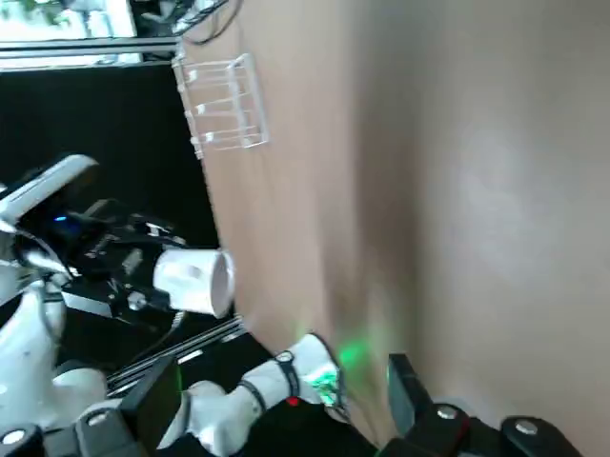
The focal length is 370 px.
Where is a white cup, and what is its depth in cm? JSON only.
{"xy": [197, 276], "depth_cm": 36.0}
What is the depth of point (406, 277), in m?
0.709
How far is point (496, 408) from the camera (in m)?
0.625
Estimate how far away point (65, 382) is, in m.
0.557
